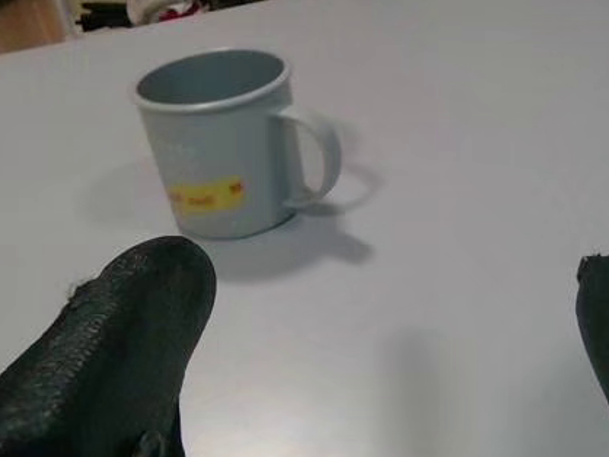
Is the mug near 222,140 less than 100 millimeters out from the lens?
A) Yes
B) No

B

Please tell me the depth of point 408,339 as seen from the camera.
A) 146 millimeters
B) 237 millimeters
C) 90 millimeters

B

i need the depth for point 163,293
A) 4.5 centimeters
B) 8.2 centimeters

B

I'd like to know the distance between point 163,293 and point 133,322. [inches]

0.3 inches

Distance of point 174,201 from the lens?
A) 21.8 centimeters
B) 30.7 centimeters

B

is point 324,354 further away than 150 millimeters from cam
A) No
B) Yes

B

